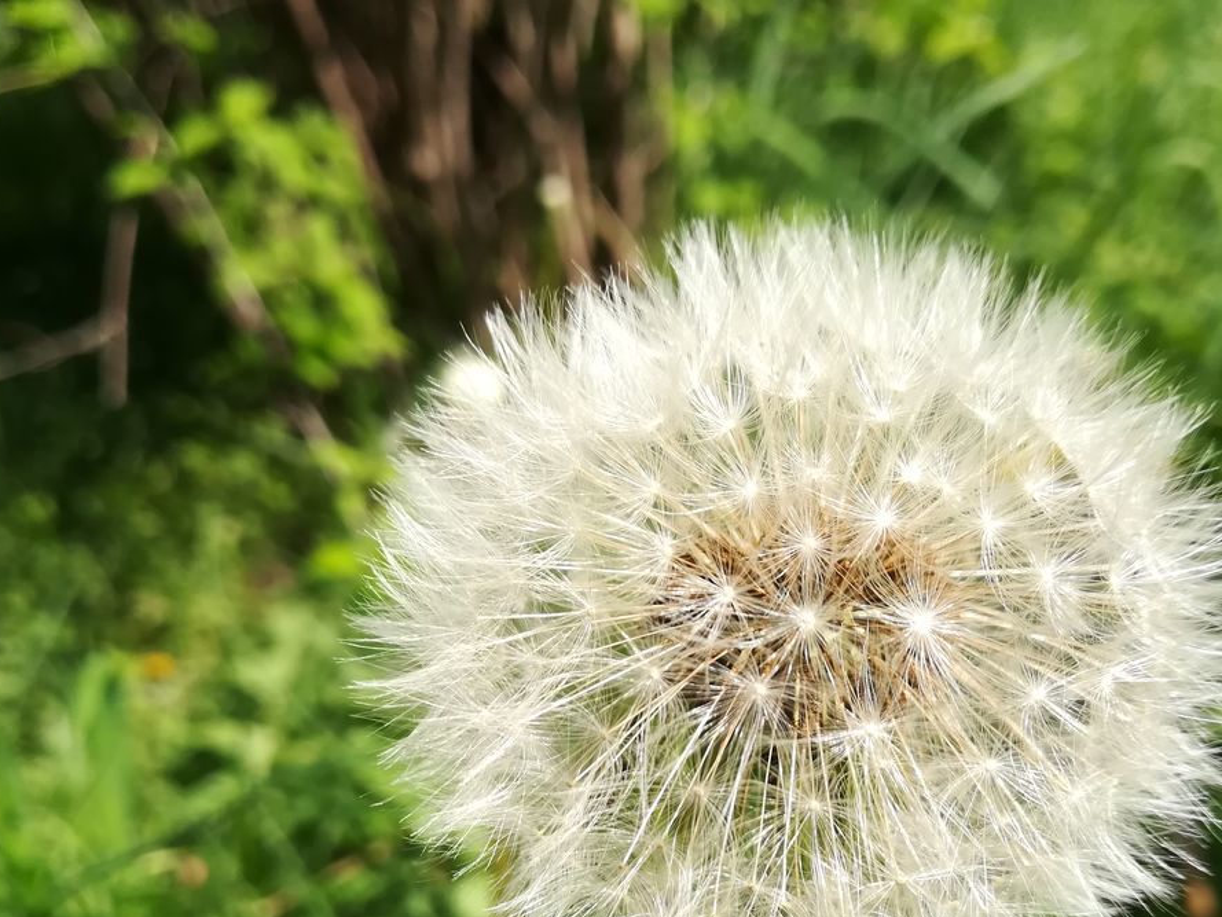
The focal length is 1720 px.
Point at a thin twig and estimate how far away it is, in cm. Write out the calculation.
Location: (120, 296)
Edges: (110, 406), (138, 142)
Span in the image = sqrt((138 - 110)**2 + (406 - 142)**2) = 265 px
Real span ~ 8.0 cm
Depth = focal length * real span / span in the image = 1720 * 8.0 / 265 = 51.9 cm
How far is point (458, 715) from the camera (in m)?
0.258
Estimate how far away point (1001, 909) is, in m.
0.244
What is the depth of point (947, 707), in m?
0.252
